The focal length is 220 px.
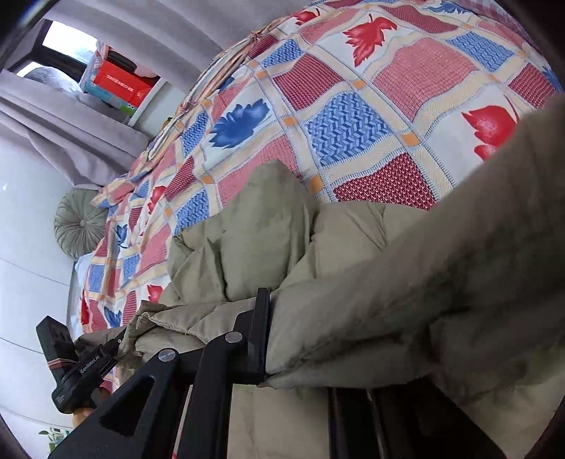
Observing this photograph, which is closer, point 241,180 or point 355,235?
point 355,235

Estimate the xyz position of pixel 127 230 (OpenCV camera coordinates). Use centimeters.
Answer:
(-46.6, -3.3, 56.1)

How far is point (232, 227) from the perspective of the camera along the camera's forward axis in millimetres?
206

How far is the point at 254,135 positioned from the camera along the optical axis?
0.314m

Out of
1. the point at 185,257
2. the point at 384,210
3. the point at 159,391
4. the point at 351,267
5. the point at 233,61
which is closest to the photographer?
the point at 159,391

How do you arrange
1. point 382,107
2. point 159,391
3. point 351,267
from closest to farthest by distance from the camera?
1. point 159,391
2. point 351,267
3. point 382,107

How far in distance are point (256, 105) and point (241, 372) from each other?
0.404 meters

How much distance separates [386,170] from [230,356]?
202 millimetres

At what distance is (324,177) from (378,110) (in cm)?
11.0

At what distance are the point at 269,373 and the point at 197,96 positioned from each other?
2.118 feet

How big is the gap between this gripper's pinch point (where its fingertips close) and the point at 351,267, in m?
0.056

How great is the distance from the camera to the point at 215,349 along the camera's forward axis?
0.235 ft

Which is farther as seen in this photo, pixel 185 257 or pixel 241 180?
pixel 241 180

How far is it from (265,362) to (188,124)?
1.980ft

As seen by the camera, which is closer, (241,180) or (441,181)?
(441,181)

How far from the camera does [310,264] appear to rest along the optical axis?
0.558ft

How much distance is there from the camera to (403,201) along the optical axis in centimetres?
17.0

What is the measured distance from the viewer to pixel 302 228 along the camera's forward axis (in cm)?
17.9

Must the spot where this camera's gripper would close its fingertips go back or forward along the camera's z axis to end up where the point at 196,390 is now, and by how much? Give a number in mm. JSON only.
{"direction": "back", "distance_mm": 78}

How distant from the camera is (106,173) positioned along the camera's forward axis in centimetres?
76.0

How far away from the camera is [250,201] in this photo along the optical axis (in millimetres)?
184

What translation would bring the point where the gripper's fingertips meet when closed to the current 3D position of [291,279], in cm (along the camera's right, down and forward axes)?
(1.0, -0.5, 4.6)

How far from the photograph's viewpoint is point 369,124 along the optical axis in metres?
0.203

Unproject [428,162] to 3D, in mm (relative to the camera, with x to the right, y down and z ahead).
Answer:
(142, -74, 158)

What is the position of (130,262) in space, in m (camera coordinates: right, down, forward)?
(-0.391, 0.056, 0.484)

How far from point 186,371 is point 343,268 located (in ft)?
0.408

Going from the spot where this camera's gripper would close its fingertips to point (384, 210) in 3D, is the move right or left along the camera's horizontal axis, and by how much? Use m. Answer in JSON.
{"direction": "right", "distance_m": 0.089}
